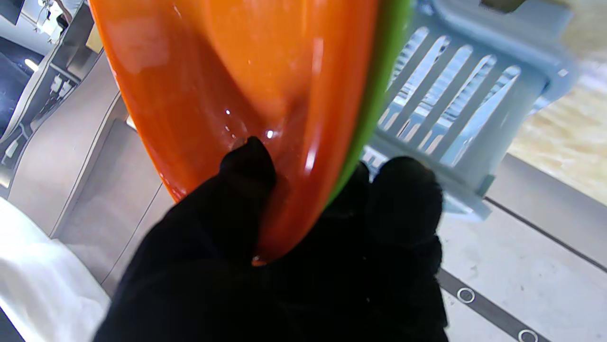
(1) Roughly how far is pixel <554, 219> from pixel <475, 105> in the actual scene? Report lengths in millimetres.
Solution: 463mm
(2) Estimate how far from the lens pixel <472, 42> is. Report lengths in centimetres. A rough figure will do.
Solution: 22cm
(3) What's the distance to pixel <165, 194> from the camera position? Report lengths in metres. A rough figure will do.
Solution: 0.75m
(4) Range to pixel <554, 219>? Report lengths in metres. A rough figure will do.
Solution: 0.49m
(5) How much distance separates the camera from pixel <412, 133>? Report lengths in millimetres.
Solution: 230mm
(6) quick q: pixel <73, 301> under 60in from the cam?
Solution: yes
